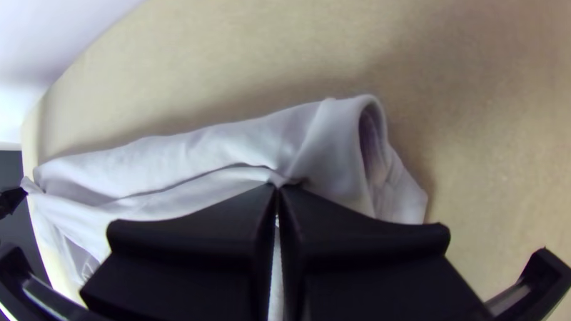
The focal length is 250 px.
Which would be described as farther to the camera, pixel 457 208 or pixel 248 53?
pixel 248 53

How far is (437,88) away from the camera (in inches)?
3.99

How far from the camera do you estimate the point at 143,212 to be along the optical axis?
16.6cm

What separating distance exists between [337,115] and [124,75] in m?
0.19

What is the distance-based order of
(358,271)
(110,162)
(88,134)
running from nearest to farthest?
(358,271), (110,162), (88,134)

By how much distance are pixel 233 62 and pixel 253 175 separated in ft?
0.23

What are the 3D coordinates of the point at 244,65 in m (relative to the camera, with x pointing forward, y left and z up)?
(0.134, 0.024, 0.055)

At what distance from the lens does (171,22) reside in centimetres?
15.2

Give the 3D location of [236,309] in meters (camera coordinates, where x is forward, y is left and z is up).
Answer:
(0.033, 0.007, -0.024)

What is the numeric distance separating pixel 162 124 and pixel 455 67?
0.619 ft

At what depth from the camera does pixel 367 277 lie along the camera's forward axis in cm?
3.9

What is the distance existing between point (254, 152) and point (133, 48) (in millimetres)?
156

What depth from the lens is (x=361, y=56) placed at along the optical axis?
0.369ft

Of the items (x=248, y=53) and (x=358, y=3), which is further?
(x=248, y=53)

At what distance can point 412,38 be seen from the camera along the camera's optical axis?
0.10 meters

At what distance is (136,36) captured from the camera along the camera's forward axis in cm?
16.7

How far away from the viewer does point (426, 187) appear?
0.11 meters

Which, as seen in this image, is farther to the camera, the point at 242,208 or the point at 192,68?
the point at 192,68

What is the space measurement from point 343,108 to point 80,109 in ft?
0.95

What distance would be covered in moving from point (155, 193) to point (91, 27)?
235 millimetres

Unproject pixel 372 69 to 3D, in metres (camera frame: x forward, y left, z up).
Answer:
(0.112, -0.044, 0.044)

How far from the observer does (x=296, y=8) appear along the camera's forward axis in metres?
0.12

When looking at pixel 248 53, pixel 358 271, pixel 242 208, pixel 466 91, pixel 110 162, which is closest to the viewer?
pixel 358 271
